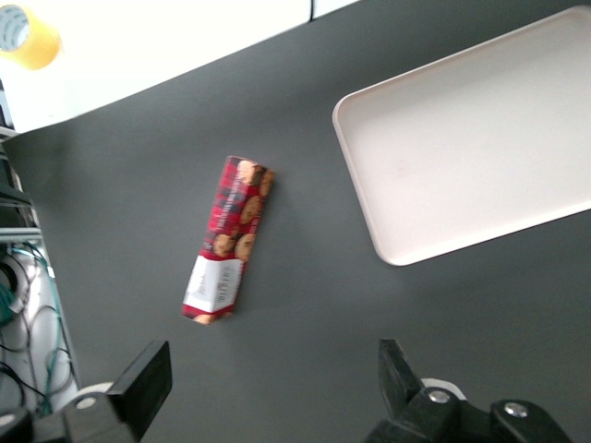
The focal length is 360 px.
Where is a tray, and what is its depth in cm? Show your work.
Location: (369, 212)
Edge pixels: (457, 53), (517, 231)
Apparent size = √((517 - 457)² + (231 - 53)²) = 188 px
Physical size ≈ 26.1 cm
Depth = focal length · physical size / apparent size = 360 · 26.1 / 188 = 50.0 cm
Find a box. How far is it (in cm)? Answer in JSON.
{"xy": [229, 240], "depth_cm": 49.2}
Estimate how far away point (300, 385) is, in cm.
52.4
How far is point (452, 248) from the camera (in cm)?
49.2
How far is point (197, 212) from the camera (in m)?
0.573
